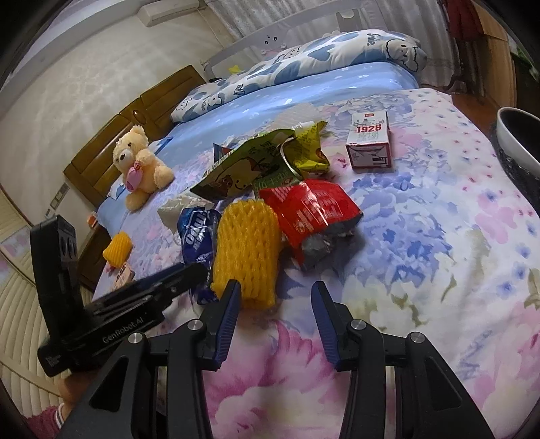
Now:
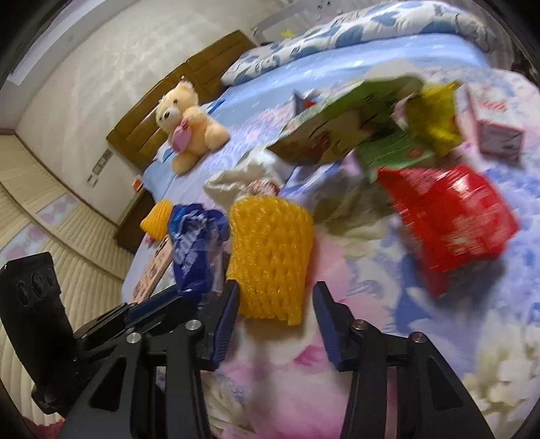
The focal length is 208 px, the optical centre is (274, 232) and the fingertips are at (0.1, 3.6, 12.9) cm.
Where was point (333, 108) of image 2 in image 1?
[228, 160]
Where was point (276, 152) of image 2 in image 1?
[196, 193]
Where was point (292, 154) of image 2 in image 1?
[207, 192]
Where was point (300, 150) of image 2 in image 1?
[212, 189]
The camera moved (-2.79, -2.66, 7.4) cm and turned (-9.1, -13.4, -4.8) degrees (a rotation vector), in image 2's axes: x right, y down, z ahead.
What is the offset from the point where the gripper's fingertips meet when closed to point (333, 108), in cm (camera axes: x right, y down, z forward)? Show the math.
Same point in image 1: (228, 160)
Lens distortion: too large to triangulate
Depth ≈ 11.1 cm
Right of the camera ≈ 3.8 cm
Down from the camera ≈ -7.8 cm
From the fingertips = (right, down, depth) - fingertips = (3.8, -7.8, 11.1) - (0.1, 3.6, 12.9) = (3.7, -11.4, -1.8) cm
Between the fingers? no
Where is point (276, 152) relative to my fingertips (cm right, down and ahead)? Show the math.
Same point in image 1: (196, 193)
Lens distortion: too large to triangulate
Depth ≈ 14.3 cm
Right of the camera ≈ 0.1 cm
Down from the camera ≈ -5.7 cm
From the fingertips = (right, down, depth) - fingertips = (0.1, -5.7, 14.3) - (0.1, 3.6, 12.9) = (0.0, -9.3, 1.4) cm
Between the fingers? no
